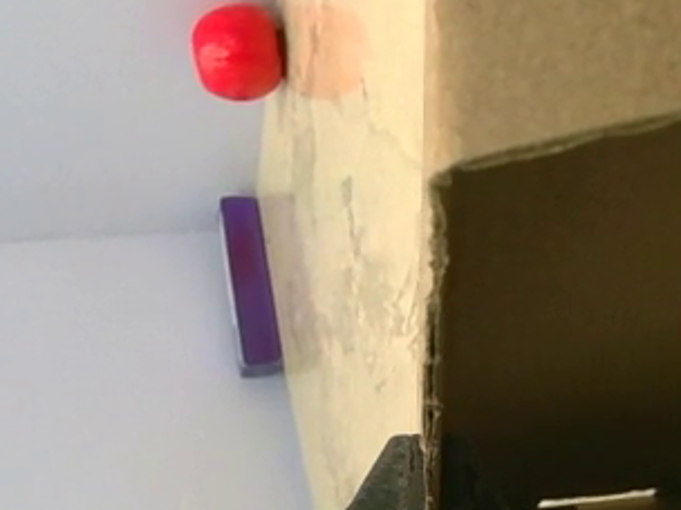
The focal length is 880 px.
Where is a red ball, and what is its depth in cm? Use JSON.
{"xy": [234, 39], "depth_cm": 69.2}
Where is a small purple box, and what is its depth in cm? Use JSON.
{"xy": [243, 240], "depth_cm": 92.5}
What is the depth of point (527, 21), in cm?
9.0
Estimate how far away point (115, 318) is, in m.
0.926
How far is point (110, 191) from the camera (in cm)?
90.0
